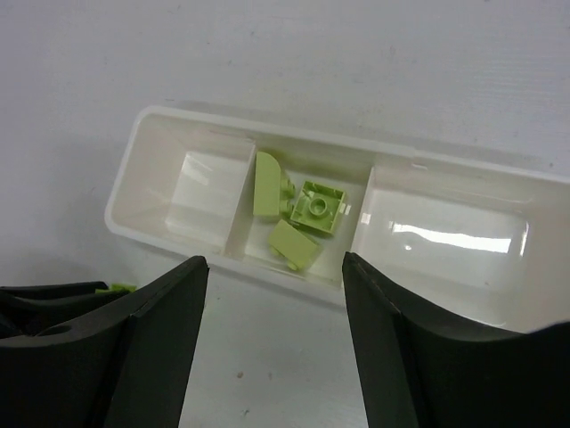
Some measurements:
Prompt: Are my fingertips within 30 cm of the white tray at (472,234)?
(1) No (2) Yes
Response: 2

